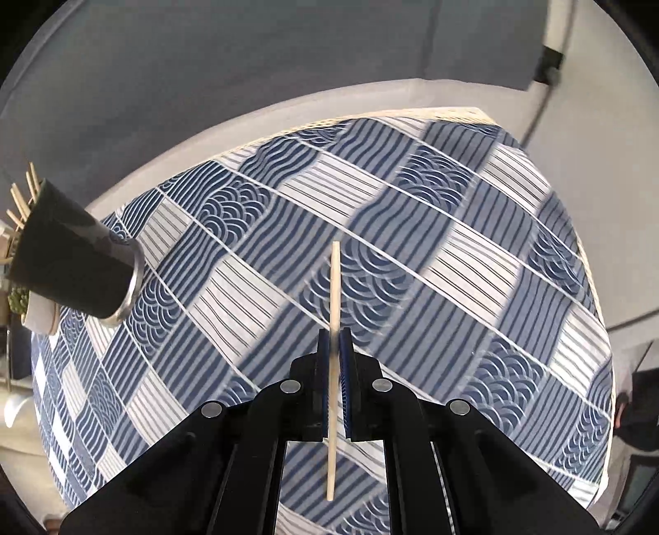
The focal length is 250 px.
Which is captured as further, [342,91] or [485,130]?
[342,91]

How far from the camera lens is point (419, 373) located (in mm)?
171

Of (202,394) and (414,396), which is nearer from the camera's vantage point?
(414,396)

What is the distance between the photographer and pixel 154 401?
187 millimetres

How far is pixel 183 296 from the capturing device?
22.0 cm

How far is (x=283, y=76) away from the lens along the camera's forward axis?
0.249 meters

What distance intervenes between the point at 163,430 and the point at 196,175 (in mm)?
298

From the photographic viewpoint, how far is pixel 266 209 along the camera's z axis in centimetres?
23.7

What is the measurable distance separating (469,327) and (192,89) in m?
0.402

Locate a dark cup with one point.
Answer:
(78, 267)

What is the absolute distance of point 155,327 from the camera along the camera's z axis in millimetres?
214

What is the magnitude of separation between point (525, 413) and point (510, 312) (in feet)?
0.303

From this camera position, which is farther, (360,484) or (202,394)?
(202,394)

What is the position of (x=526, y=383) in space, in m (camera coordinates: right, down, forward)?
(0.167, 0.092, 0.149)

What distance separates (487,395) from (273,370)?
0.566 feet

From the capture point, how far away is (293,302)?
203mm

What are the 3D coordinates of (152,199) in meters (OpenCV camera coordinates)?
(-0.243, -0.104, 0.279)

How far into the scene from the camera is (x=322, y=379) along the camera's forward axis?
0.083m

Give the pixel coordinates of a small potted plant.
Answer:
(20, 300)
